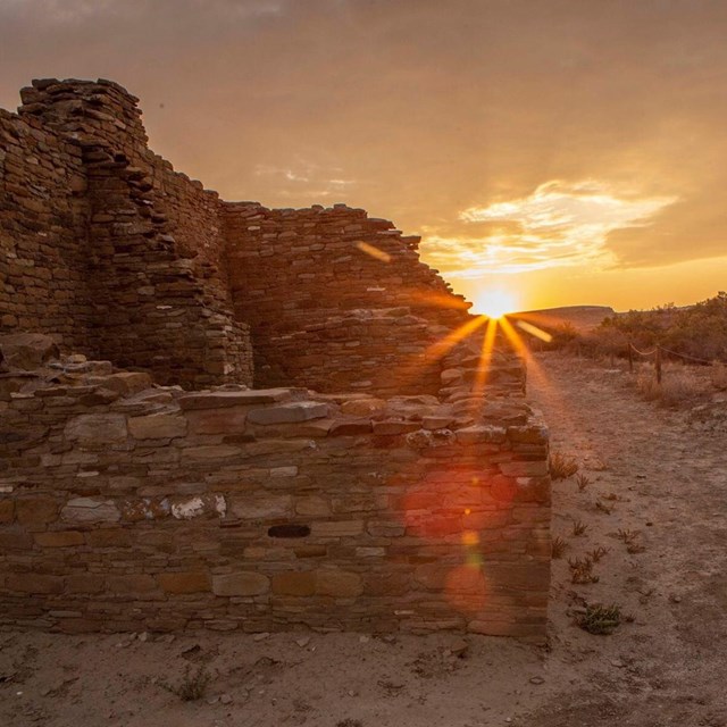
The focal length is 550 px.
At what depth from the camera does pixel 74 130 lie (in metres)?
7.58

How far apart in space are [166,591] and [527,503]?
9.41ft

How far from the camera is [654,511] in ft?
22.5

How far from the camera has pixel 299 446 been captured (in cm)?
409

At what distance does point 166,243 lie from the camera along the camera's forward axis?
7.59 m

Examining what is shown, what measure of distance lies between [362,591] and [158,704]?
1.56m

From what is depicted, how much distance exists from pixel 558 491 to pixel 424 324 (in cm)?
327

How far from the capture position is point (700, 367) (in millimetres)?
16812

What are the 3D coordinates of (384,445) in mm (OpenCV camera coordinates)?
(154, 603, 4031)

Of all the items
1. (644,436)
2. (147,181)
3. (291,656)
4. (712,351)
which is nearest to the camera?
(291,656)

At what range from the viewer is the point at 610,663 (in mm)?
4031

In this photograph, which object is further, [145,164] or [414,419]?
[145,164]

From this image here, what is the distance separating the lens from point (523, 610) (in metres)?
4.10

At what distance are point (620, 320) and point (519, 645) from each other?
95.5ft

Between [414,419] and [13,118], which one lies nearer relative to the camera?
[414,419]

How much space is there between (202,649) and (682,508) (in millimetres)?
5850

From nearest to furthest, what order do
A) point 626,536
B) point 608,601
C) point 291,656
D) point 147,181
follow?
point 291,656
point 608,601
point 626,536
point 147,181

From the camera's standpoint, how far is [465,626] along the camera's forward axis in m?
4.19

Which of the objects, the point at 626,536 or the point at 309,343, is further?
the point at 309,343

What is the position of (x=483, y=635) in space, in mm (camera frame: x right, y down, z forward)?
(907, 2060, 4168)

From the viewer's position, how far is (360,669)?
12.9ft

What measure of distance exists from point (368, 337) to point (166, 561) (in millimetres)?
5339

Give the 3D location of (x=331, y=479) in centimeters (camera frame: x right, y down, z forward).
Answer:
(-24, 86, 409)
